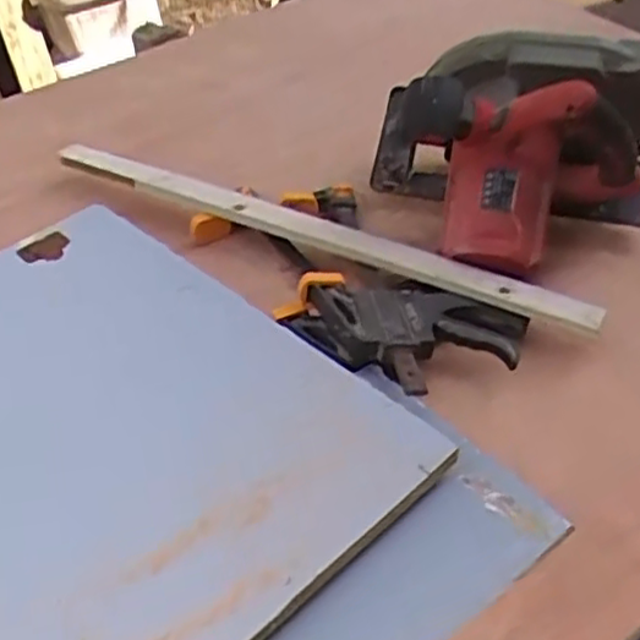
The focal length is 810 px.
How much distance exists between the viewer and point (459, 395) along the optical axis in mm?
687

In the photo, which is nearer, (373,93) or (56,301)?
(56,301)

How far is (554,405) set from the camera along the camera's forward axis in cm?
67.3

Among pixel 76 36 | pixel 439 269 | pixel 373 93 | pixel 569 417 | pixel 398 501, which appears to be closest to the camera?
pixel 398 501

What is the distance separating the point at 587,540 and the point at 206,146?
621 millimetres

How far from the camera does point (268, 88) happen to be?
0.999m

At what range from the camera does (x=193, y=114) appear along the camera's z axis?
978mm

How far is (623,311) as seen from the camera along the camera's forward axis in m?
0.746

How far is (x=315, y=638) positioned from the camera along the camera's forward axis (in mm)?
529

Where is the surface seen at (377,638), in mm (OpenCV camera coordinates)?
(38, 212, 541)

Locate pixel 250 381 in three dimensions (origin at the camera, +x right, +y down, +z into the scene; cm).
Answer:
(-7.0, 6.2, 81.7)

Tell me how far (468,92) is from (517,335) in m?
0.225

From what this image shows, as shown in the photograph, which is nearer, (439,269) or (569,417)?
(569,417)

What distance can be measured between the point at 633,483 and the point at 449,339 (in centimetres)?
18.8

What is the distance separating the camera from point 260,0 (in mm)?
2013

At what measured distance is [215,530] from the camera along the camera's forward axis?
557mm

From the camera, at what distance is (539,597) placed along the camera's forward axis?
0.509 meters

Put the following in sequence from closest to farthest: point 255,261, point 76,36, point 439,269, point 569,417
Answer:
point 569,417 → point 439,269 → point 255,261 → point 76,36

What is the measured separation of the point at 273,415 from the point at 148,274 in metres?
0.189

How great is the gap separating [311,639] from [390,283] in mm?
327

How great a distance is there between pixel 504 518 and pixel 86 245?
0.464 m

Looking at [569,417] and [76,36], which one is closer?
[569,417]

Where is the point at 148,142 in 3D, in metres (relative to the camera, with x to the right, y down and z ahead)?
(-0.200, -0.207, 0.947)
